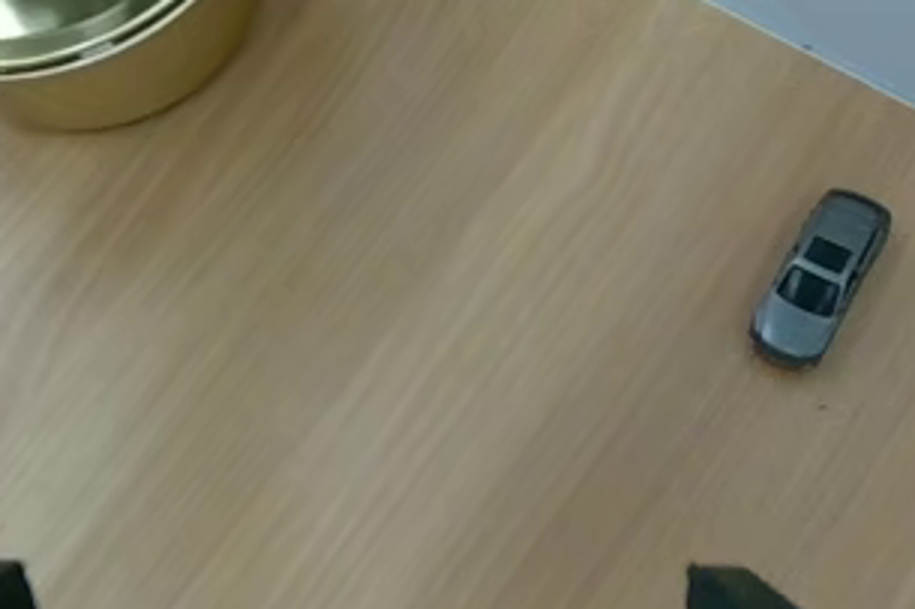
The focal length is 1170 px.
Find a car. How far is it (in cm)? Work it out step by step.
Position in the image: (841, 238)
Endpoints: (773, 362), (863, 199)
Size in pixels = √((863 - 773)² + (362 - 199)²) = 186 px
Real size ≈ 6.5 cm
Depth = focal length · real size / size in pixels = 1170 · 6.5 / 186 = 40.9 cm
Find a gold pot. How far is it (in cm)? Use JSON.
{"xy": [88, 40], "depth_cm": 38.8}
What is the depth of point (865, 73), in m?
0.435
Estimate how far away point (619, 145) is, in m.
0.437
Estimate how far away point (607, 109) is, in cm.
44.3
